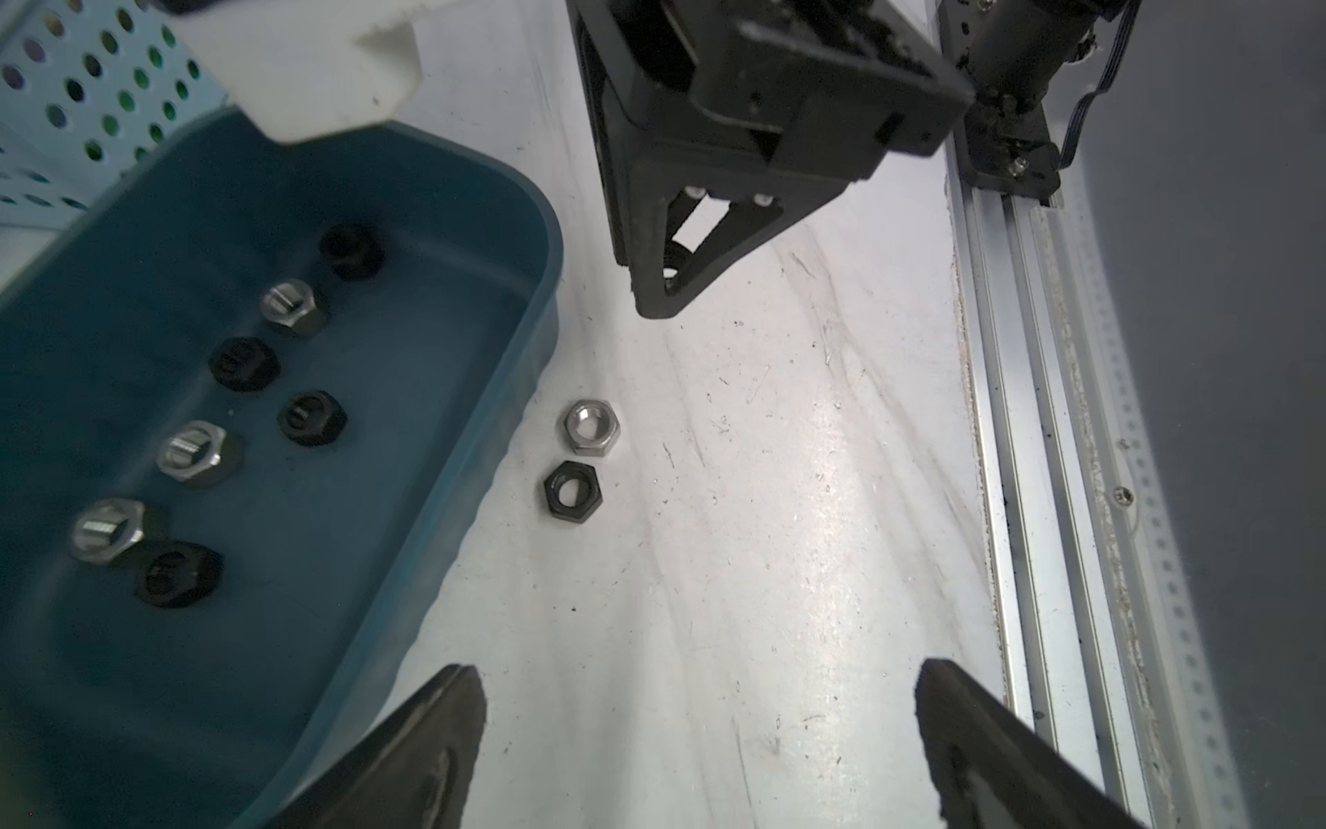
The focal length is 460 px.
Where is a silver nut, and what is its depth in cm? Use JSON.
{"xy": [200, 453], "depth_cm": 18.9}
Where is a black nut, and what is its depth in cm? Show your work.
Position in the image: (573, 470)
Endpoints: (565, 462), (580, 522)
Size in pixels = √((580 − 565)² + (522 − 462)²) = 62 px
Actual size ≈ 2.6 cm
Depth = focal length × actual size / size in pixels = 460 × 2.6 / 62 = 19.3 cm
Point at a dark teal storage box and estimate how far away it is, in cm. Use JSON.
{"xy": [173, 718], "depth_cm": 16.6}
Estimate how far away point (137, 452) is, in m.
0.188
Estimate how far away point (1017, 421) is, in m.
0.265
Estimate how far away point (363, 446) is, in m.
0.206
